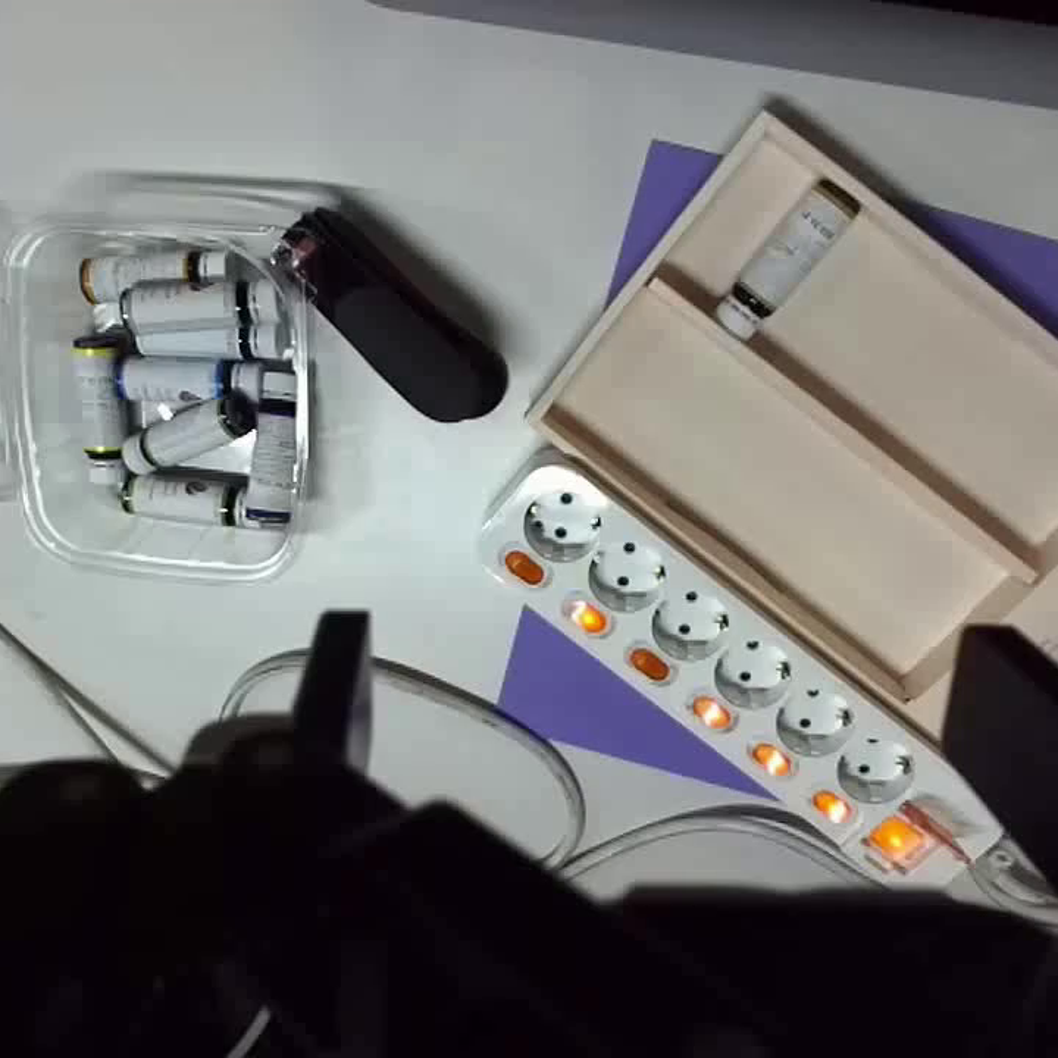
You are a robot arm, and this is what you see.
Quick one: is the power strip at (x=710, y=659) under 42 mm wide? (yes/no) no
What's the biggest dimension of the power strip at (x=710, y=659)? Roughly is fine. 310 mm
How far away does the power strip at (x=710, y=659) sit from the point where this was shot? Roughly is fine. 559 mm
